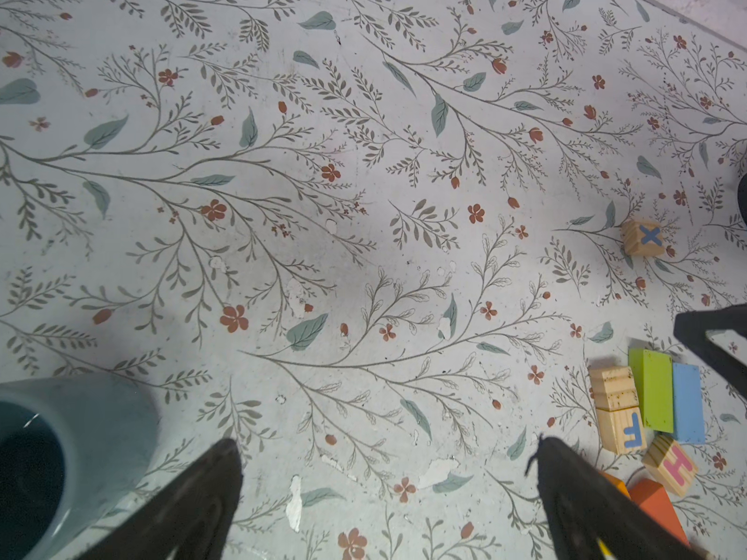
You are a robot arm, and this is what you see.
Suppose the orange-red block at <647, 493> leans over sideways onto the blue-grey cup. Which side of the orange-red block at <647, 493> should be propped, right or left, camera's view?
left
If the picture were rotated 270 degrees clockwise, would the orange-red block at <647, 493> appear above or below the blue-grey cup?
above
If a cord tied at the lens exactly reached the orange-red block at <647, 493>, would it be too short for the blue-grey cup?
no
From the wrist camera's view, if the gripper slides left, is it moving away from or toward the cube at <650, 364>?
away from
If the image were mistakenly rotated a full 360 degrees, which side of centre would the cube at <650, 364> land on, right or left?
right
